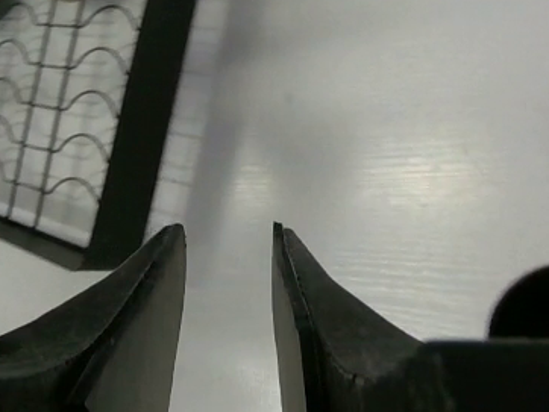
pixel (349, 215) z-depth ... 375 millimeters
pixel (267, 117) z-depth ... 410 millimeters
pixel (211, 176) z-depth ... 431 millimeters
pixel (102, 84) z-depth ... 474 millimeters
